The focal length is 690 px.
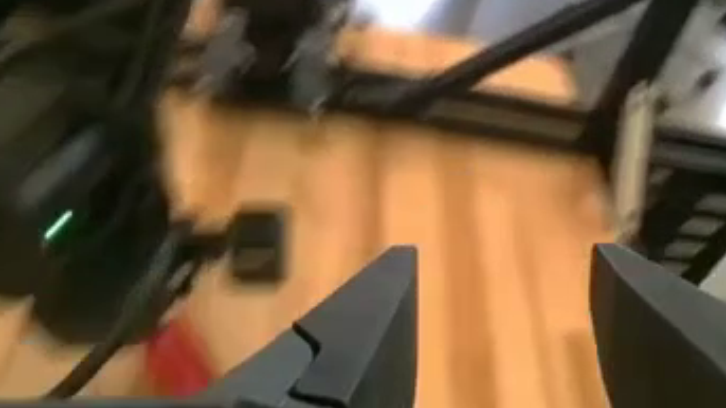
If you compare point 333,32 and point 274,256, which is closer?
point 274,256

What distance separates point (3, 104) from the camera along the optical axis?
0.908 ft

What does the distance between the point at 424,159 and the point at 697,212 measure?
35.0 centimetres

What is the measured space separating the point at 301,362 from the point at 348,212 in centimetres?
55.2

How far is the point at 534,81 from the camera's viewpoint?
80.9 centimetres

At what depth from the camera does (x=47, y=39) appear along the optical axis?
29.3cm

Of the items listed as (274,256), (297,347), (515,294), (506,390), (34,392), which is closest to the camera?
(297,347)

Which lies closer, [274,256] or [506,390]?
[274,256]

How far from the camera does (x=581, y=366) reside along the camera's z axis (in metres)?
0.549

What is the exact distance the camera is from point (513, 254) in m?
0.622

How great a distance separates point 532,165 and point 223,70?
0.329 metres

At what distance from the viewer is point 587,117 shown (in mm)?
754

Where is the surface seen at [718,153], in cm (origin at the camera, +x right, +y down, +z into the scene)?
(42.2, -5.9, 76.6)

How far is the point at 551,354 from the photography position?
0.552 meters

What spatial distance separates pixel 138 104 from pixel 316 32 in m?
0.397

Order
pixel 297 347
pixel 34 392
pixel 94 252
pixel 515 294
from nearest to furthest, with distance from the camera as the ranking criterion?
pixel 297 347, pixel 94 252, pixel 34 392, pixel 515 294

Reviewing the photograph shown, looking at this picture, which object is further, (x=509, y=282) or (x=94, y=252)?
(x=509, y=282)

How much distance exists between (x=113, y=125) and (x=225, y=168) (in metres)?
0.323

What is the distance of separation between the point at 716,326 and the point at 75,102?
276mm

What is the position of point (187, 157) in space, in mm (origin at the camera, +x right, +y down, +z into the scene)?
(-153, -42, 630)

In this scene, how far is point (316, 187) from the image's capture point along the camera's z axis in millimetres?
634

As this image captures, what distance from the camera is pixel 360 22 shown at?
0.839 m

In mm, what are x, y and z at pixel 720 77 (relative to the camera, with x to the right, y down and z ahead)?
(1407, -497, 2519)
